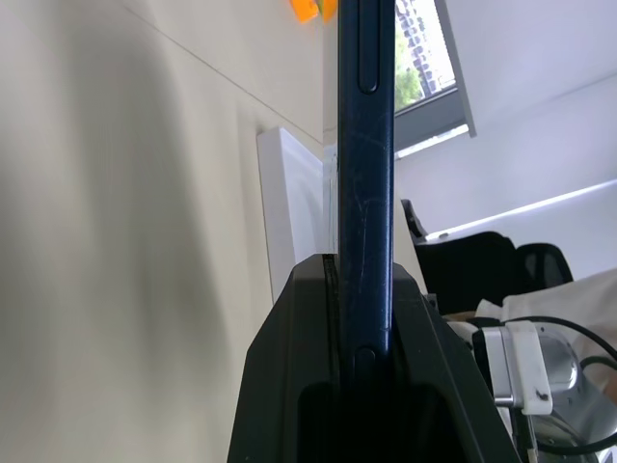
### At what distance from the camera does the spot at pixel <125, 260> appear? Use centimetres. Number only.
15

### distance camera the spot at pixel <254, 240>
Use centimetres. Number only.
24

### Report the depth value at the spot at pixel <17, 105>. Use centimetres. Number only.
13

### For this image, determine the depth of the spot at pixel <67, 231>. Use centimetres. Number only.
14

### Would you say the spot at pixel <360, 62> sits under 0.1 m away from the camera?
Yes.

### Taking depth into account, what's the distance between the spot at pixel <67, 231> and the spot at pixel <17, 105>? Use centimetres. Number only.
5

